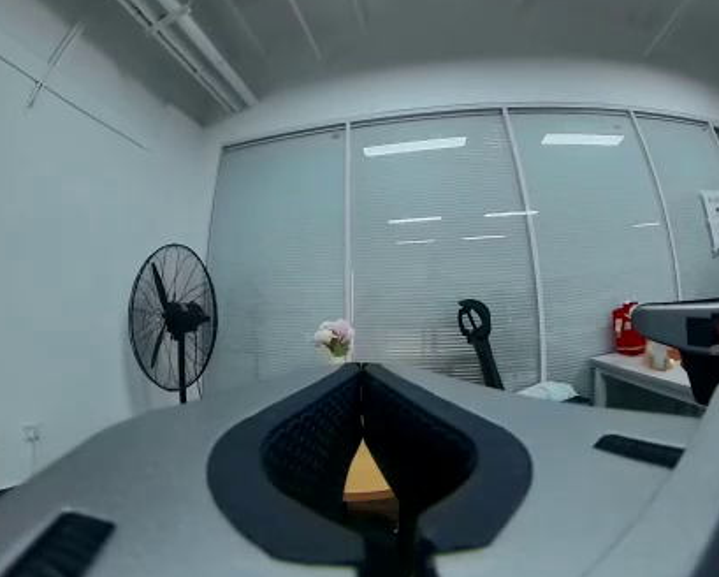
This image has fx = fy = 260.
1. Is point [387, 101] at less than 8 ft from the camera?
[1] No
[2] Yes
2
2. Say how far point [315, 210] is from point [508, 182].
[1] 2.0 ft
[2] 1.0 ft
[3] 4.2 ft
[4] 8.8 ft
3
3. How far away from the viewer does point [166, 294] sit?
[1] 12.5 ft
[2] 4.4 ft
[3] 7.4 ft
2
